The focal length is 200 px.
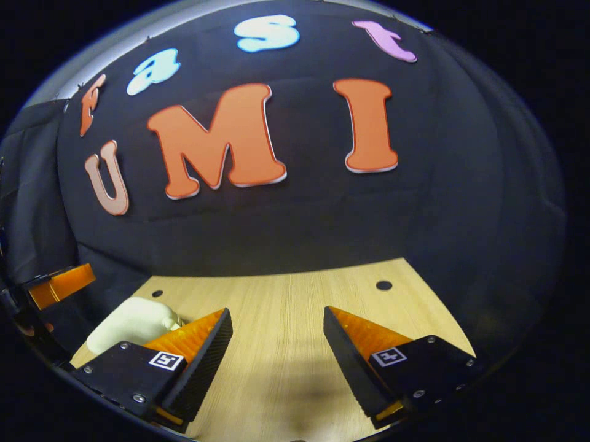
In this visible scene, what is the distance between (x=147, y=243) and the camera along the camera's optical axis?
1.915 ft

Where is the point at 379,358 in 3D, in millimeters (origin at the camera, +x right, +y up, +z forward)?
(44, -74, 66)

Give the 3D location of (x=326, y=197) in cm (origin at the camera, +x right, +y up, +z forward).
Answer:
(8.8, 7.5, 54.8)

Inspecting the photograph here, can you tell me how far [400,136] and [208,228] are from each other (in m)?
0.674

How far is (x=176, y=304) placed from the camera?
53.5cm

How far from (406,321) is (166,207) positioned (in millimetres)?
778

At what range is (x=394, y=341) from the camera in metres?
0.085

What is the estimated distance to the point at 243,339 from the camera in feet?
1.299

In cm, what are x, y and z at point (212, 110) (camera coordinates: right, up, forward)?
(-20.6, 33.9, 41.5)

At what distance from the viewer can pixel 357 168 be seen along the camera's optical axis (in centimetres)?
51.8

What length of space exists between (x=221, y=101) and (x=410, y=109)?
1.864 feet

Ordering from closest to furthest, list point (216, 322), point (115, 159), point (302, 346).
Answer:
point (216, 322) → point (302, 346) → point (115, 159)

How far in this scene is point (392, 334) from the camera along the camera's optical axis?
93mm

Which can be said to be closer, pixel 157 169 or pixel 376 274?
pixel 157 169

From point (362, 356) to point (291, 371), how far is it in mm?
354

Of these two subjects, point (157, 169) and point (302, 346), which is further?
point (157, 169)

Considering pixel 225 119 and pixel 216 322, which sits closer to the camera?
pixel 216 322

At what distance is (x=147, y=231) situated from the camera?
55.9 cm

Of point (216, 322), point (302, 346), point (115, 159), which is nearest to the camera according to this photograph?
point (216, 322)

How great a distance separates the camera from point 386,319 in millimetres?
401

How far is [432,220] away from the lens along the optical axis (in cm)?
59.9

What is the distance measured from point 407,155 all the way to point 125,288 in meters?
1.323

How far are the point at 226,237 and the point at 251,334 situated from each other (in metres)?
0.338
